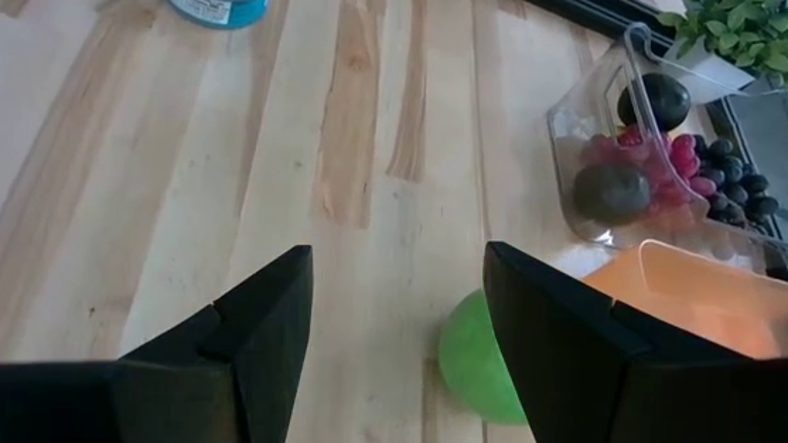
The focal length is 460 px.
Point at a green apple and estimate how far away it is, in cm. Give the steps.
Location: (477, 361)
Edge pixels: (455, 309), (491, 420)
Apparent size = sqrt((491 - 455)^2 + (420 - 309)^2) = 117 px
True size: about 6.3 cm
Distance = focal length * true size / apparent size = 460 * 6.3 / 117 = 24.8 cm
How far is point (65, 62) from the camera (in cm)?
29.2
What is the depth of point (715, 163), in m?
0.421
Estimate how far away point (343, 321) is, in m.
0.288
